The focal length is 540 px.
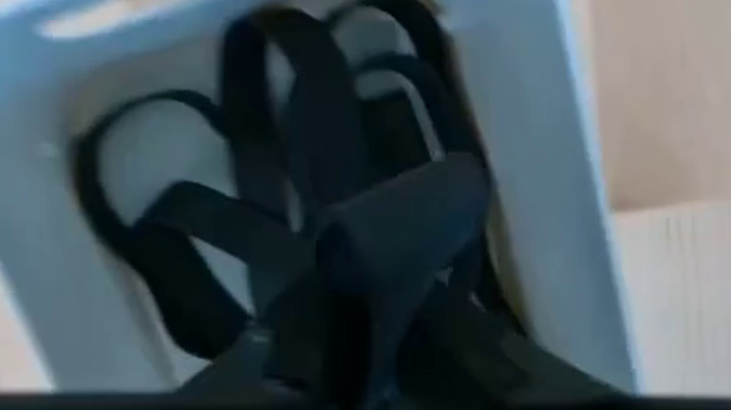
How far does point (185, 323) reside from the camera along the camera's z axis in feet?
0.601

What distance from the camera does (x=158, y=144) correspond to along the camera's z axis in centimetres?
17.1

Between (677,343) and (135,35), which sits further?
(677,343)

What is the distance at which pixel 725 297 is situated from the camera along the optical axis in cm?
19.6

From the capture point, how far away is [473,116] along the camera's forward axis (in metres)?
0.175

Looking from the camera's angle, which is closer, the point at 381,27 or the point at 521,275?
the point at 381,27

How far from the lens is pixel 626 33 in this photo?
172mm

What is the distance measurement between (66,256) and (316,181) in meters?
0.088

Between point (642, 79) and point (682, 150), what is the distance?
0.089 ft

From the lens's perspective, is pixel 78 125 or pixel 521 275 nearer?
pixel 78 125

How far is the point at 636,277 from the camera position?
0.635 ft

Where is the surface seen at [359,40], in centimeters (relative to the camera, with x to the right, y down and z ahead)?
(-0.2, -5.2, 16.7)

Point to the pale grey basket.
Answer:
(563, 145)

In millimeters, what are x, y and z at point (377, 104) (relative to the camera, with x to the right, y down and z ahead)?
(4, -32, 170)

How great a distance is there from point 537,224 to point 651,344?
2.52 inches

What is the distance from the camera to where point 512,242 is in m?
0.188

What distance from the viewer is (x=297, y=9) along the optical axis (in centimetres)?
16.0

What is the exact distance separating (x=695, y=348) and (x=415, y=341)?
0.160 metres

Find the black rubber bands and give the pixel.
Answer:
(282, 79)
